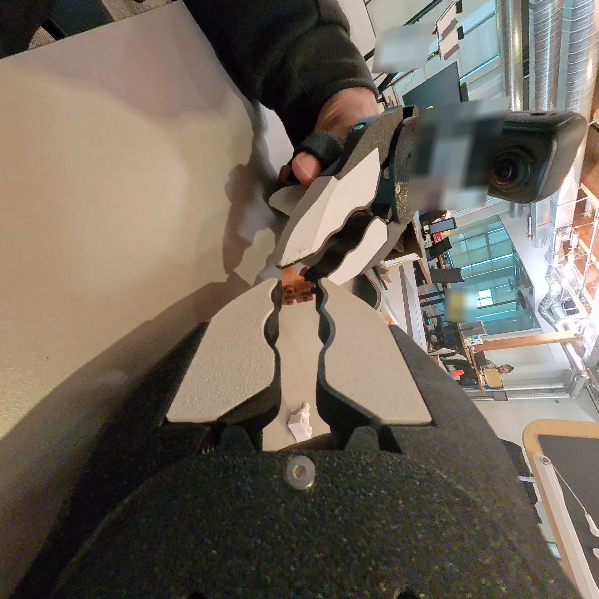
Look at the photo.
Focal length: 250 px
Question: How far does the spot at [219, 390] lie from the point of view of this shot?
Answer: ~69 millimeters

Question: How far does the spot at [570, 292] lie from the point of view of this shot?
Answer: ~4930 millimeters

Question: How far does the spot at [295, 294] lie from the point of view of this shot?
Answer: ~141 millimeters

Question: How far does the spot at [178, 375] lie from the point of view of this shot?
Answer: ~74 millimeters

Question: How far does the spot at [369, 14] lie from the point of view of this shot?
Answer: ~4405 millimeters

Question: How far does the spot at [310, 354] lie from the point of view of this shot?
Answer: ~218 millimeters

